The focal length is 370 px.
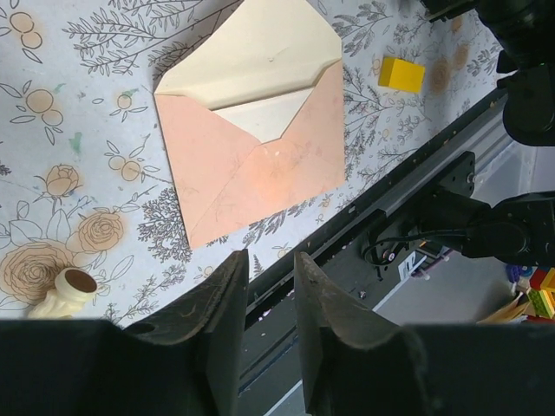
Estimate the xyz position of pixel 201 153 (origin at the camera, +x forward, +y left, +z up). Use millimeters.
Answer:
(257, 52, 37)

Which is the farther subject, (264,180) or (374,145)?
(374,145)

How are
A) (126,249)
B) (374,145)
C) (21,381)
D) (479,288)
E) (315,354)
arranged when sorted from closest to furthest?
1. (21,381)
2. (315,354)
3. (126,249)
4. (374,145)
5. (479,288)

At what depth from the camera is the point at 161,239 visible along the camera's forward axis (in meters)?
0.26

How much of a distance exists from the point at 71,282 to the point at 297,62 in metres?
0.22

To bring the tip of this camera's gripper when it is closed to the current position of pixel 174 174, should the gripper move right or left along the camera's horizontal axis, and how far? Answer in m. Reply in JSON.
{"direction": "left", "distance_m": 0.066}

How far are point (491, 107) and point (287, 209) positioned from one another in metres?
0.35

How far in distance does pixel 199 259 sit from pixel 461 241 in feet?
0.93

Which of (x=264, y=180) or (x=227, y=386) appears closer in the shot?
(x=227, y=386)

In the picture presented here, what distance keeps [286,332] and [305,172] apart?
16.7cm

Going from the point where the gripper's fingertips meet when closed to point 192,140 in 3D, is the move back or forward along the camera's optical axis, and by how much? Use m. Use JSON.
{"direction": "forward", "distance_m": 0.101}

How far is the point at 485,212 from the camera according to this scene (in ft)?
1.29

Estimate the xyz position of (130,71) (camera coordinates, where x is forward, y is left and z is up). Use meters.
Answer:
(0.215, 0.085, 0.079)

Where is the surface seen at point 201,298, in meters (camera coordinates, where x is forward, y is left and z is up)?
(0.093, 0.019, -0.023)

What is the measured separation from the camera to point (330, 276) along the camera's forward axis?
1.280ft

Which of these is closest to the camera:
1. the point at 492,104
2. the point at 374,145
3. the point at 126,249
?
the point at 126,249

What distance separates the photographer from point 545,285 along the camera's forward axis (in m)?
0.78

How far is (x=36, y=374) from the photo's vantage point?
31mm

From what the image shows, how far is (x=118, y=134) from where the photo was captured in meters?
0.22

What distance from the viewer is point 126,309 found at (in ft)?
0.85

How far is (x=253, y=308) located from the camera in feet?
1.15

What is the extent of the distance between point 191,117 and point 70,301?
13.4 centimetres

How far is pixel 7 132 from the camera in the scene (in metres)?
0.19

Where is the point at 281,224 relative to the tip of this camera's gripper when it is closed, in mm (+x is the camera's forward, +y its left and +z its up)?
(177, -7, 6)

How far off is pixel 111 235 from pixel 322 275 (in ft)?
0.56

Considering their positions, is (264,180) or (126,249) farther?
(264,180)

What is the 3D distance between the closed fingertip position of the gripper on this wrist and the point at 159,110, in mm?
135
